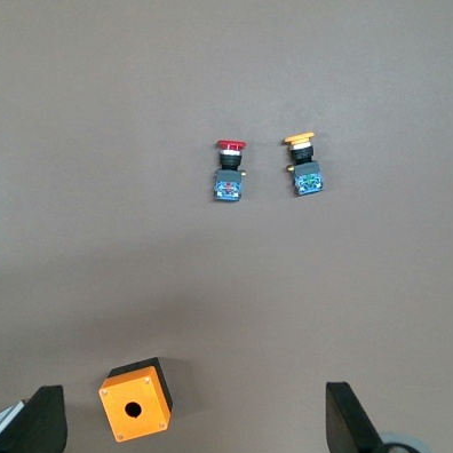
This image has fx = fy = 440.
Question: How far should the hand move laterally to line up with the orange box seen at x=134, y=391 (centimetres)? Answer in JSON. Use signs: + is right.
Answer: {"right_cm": -10.2}

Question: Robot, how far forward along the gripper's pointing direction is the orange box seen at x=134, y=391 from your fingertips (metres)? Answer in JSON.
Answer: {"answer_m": 0.389}

